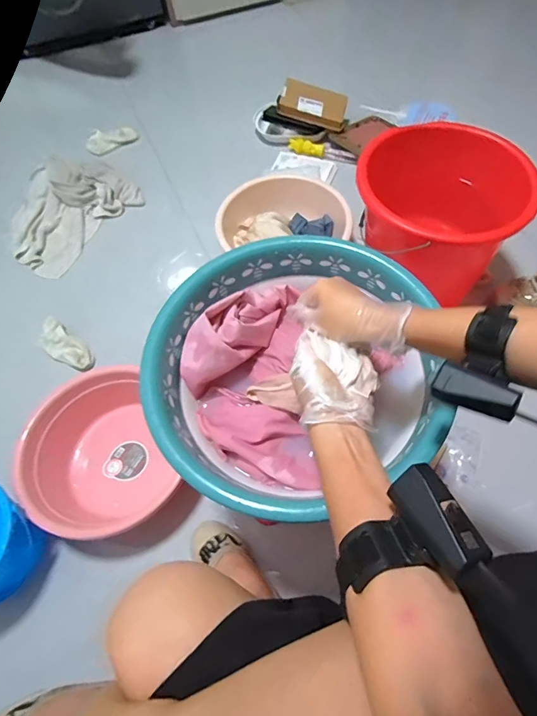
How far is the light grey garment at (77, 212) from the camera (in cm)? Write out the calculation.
Endpoints: (14, 259), (115, 171)
Physical size ~ 36.4 cm
Apparent size = sqrt((115 - 14)**2 + (259 - 171)**2) = 134 px
Focal length ~ 400 px
Depth = focal length * physical size / apparent size = 400 * 36.4 / 134 = 108.7 cm
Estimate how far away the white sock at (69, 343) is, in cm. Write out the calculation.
Endpoints: (43, 323), (93, 367)
Physical size ~ 15.2 cm
Apparent size = sqrt((93 - 43)**2 + (367 - 323)**2) = 67 px
Depth = focal length * physical size / apparent size = 400 * 15.2 / 67 = 90.7 cm
